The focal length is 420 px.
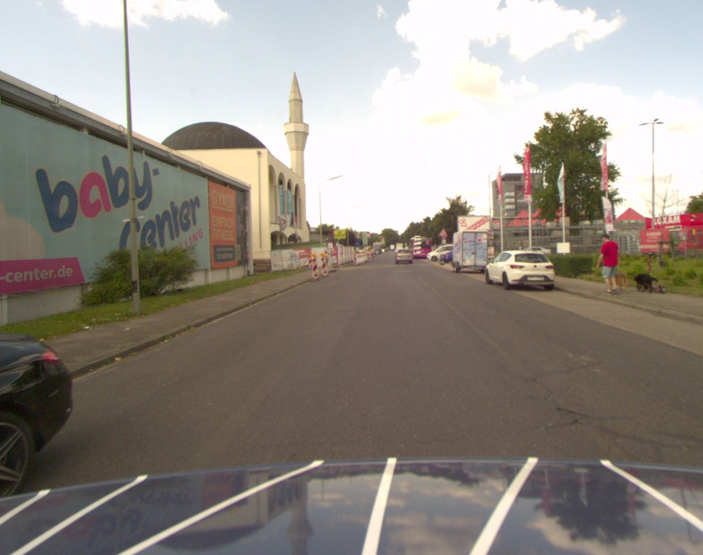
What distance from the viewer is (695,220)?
32249 mm

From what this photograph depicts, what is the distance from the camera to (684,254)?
26.5 m

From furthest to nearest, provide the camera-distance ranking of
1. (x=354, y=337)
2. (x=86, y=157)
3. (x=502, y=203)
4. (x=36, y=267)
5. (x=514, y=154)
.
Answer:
(x=514, y=154)
(x=502, y=203)
(x=86, y=157)
(x=36, y=267)
(x=354, y=337)

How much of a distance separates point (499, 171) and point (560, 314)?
4490cm

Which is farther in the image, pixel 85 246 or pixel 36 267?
pixel 85 246

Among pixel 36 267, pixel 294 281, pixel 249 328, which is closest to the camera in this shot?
pixel 249 328

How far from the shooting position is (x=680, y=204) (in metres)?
16.6

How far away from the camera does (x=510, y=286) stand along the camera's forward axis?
46.6 ft

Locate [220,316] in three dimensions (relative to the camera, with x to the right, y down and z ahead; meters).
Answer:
(-3.41, 1.03, 11.61)

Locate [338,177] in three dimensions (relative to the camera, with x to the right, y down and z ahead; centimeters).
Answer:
(-103, -986, 4056)

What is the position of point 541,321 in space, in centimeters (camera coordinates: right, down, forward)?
(427, 98, 897)

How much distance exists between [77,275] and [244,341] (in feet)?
39.6

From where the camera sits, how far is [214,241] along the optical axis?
29.4 meters

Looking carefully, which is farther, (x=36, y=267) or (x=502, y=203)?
(x=502, y=203)

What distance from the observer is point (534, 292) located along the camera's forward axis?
586 inches

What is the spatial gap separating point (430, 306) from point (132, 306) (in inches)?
356

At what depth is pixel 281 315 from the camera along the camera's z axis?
11.4 m

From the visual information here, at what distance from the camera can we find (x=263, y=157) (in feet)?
136

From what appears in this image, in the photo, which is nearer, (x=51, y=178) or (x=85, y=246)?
(x=51, y=178)

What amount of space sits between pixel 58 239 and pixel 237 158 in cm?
2760

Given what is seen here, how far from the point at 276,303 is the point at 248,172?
3028cm

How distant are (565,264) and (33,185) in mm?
20854

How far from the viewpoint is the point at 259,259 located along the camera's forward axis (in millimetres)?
41479
